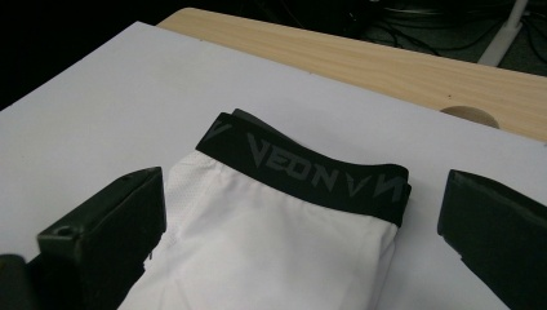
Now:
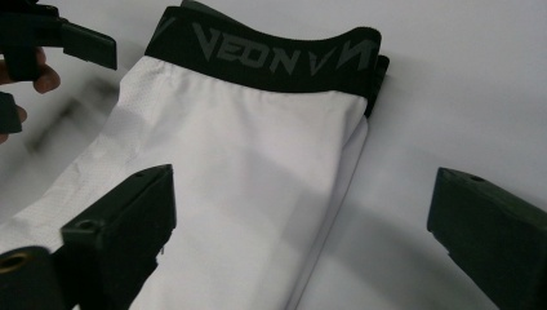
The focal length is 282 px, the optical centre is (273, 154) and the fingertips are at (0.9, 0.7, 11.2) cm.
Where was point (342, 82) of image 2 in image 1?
[378, 209]
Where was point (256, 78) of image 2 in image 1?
[299, 189]
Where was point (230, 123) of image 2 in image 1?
[272, 225]
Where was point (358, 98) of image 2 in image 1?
[390, 225]
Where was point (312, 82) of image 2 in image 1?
[351, 202]
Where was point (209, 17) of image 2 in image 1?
[261, 129]
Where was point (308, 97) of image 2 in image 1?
[347, 215]
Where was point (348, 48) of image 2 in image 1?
[383, 181]
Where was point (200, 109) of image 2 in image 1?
[245, 207]
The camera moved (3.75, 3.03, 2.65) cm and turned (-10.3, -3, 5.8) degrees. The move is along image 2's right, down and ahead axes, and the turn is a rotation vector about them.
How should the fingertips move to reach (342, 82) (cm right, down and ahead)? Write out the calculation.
In image 1: (378, 209)
Lens distortion: small
Without the rotation = (378, 209) rotated by (10.3, 3, -5.8) degrees = (396, 147)
Shift in y = 147 - 82 = 65 px
Pixels from centre = 147 - 154 = -7 px
Depth = (focal length * move down - pixels from centre * move ahead) / shift = (282 * 3.03 - (-7) * 2.65) / 65 = (854.46 - (-18.55)) / 65 = 873.01 / 65 = 13.4 cm
Right of the camera = (x - centre x) * depth / focal length = (342 - 273) * 13.4 / 282 = 3.3 cm
Down from the camera = (y - centre y) * depth / focal length = (82 - 154) * 13.4 / 282 = -3.4 cm
From the fingertips = (right, down, depth) - fingertips = (3.3, -3.4, 13.4) - (0.9, 0.7, 11.2) = (2.4, -4.1, 2.2) cm
Between the fingers? no
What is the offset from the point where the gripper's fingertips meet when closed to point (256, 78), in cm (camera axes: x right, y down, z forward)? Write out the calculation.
In image 1: (299, 189)
Lens distortion: small
Without the rotation = (299, 189) rotated by (10.3, 3, -5.8) degrees = (315, 135)
Shift in x = 315 - 256 = 59 px
Pixels from centre = 315 - 273 = 42 px
Depth = (focal length * move right - pixels from centre * move ahead) / shift = (282 * 3.75 - 42 * 2.65) / 59 = (1057.5 - 111.3) / 59 = 946.2 / 59 = 16.0 cm
Right of the camera = (x - centre x) * depth / focal length = (256 - 273) * 16.0 / 282 = -1.0 cm
Down from the camera = (y - centre y) * depth / focal length = (78 - 154) * 16.0 / 282 = -4.3 cm
From the fingertips = (right, down, depth) - fingertips = (-1.0, -4.3, 16.0) - (0.9, 0.7, 11.2) = (-1.9, -5.0, 4.8) cm
Between the fingers? no
